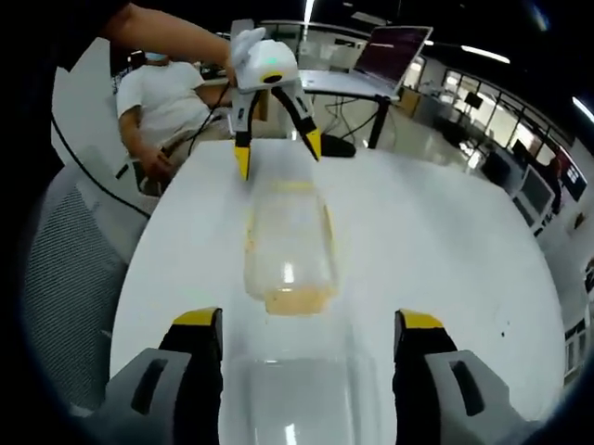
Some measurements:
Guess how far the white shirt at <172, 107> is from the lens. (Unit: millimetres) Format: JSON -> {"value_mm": 555}
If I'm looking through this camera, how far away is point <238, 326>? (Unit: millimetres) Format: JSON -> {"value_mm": 176}
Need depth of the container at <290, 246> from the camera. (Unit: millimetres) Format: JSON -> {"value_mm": 248}
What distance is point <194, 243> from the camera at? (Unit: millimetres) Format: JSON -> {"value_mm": 233}
